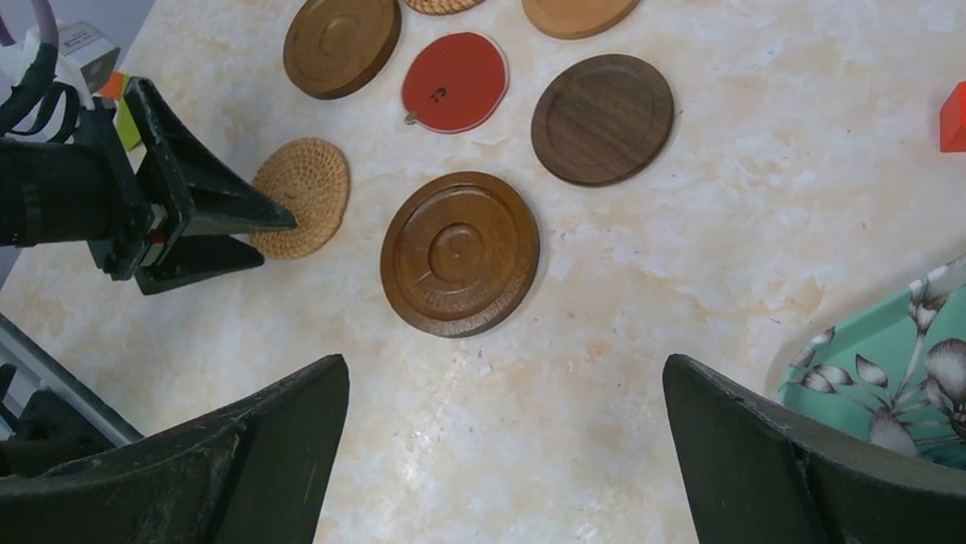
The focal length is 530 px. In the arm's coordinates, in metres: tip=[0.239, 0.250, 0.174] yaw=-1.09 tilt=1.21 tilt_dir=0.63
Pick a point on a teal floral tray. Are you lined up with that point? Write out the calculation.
Teal floral tray: pixel (913, 375)
Spot straight below the gripper: (612, 413)
Error right in the picture ≈ 0.142 m
Error up in the picture ≈ 0.011 m
Picture right, in the arm's axes = (cos(yaw), sin(yaw)) = (cos(-1.09), sin(-1.09)) = (0.462, -0.887)
Picture up, in the arm's axes = (-sin(yaw), cos(yaw)) = (0.887, 0.462)
Move = error right × picture right + error up × picture up = 0.142 × (0.462, -0.887) + 0.011 × (0.887, 0.462) = (0.075, -0.121) m
Target = tip + move = (0.239, 0.250) + (0.075, -0.121) = (0.314, 0.129) m
Distance to move = √(0.075² + (-0.121)²) = 0.142 m
Lined up (within 0.02 m)? 0.142 ≥ 0.02, so no
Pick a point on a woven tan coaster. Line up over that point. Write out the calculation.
Woven tan coaster: pixel (304, 173)
Spot straight below the gripper: (612, 413)
Error right in the picture ≈ -0.229 m
Error up in the picture ≈ 0.188 m
Picture right, in the arm's axes = (cos(yaw), sin(yaw)) = (cos(-1.09), sin(-1.09)) = (0.462, -0.887)
Picture up, in the arm's axes = (-sin(yaw), cos(yaw)) = (0.887, 0.462)
Move = error right × picture right + error up × picture up = -0.229 × (0.462, -0.887) + 0.188 × (0.887, 0.462) = (0.061, 0.290) m
Target = tip + move = (0.239, 0.250) + (0.061, 0.290) = (0.300, 0.540) m
Distance to move = √(0.061² + 0.290²) = 0.296 m
Lined up before the move (within 0.02 m)? 0.296 ≥ 0.02, so no
